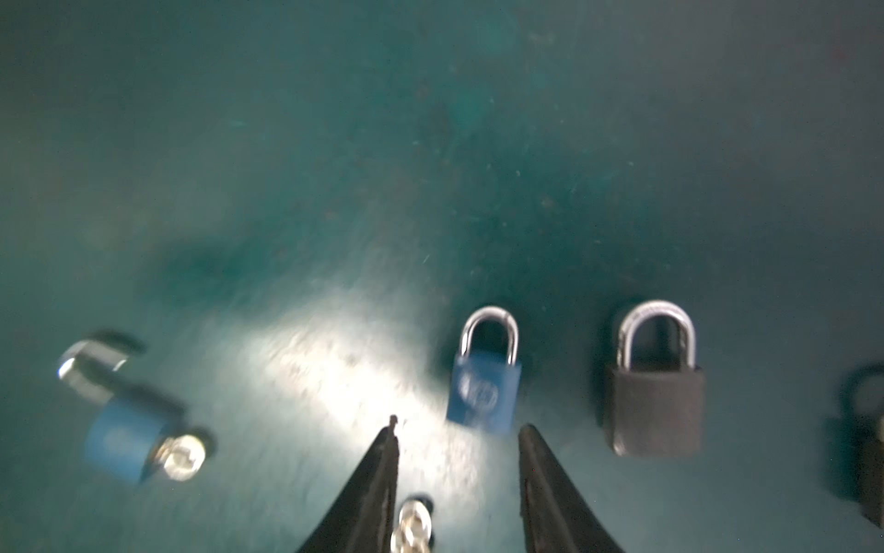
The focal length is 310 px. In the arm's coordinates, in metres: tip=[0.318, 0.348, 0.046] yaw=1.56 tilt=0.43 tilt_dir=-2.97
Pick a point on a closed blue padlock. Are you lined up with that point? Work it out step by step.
Closed blue padlock: at (484, 390)
Going straight down, the gripper lands at: (459, 412)
Error right in the image ≈ 0.009 m
Error up in the image ≈ 0.008 m
Image right, in the arm's axes = (cos(yaw), sin(yaw)) = (cos(1.56), sin(1.56)) = (0.011, 1.000)
Image up, in the arm's axes = (-sin(yaw), cos(yaw)) = (-1.000, 0.011)
Move = error right × image right + error up × image up = 0.009 × (0.011, 1.000) + 0.008 × (-1.000, 0.011) = (-0.008, 0.009) m
New position = tip + move = (0.318, 0.348) + (-0.008, 0.009) = (0.310, 0.357) m
Distance to move = √((-0.008)² + 0.009²) = 0.012 m
Lined up (within 0.02 m)? 0.012 < 0.02, so yes
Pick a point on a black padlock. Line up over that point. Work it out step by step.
Black padlock: at (654, 411)
Going straight down, the gripper lands at: (459, 412)
Error right in the image ≈ 0.068 m
Error up in the image ≈ 0.002 m
Image right, in the arm's axes = (cos(yaw), sin(yaw)) = (cos(1.56), sin(1.56)) = (0.011, 1.000)
Image up, in the arm's axes = (-sin(yaw), cos(yaw)) = (-1.000, 0.011)
Move = error right × image right + error up × image up = 0.068 × (0.011, 1.000) + 0.002 × (-1.000, 0.011) = (-0.001, 0.068) m
New position = tip + move = (0.318, 0.348) + (-0.001, 0.068) = (0.317, 0.416) m
Distance to move = √((-0.001)² + 0.068²) = 0.068 m
Lined up to begin with (within 0.02 m)? 0.068 ≥ 0.02, so no
